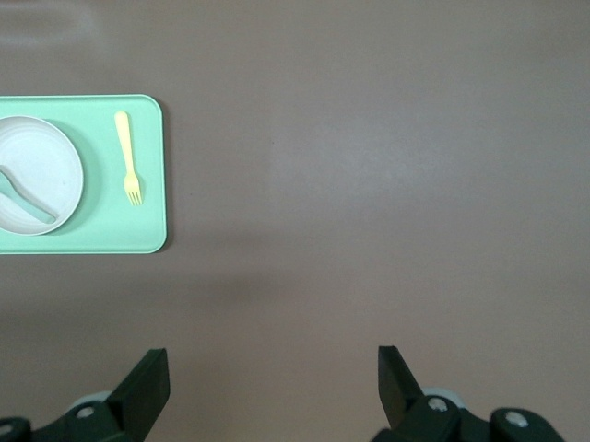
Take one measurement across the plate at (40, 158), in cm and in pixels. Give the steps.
Physical span ≈ 18.8 cm
Opposite edges: (41, 120), (41, 233)
Apparent span = 233 - 120 = 113 px
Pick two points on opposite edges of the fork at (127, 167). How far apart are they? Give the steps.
Physical span ≈ 15.6 cm
Opposite edges: (119, 112), (134, 204)
Apparent span = sqrt((134 - 119)^2 + (204 - 112)^2) = 93 px
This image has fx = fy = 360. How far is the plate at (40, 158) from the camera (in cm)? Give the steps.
Depth = focal length * physical span / apparent span = 360 * 18.8 / 113 = 59.9 cm
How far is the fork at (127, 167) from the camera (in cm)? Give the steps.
Depth = focal length * physical span / apparent span = 360 * 15.6 / 93 = 60.4 cm
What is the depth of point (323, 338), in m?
0.617
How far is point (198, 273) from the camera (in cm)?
61.3
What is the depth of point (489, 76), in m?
0.574
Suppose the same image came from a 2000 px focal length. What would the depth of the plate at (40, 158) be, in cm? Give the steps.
Depth = focal length * physical span / apparent span = 2000 * 18.8 / 113 = 332.7 cm
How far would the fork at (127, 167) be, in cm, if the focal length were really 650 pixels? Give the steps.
Depth = focal length * physical span / apparent span = 650 * 15.6 / 93 = 109.0 cm
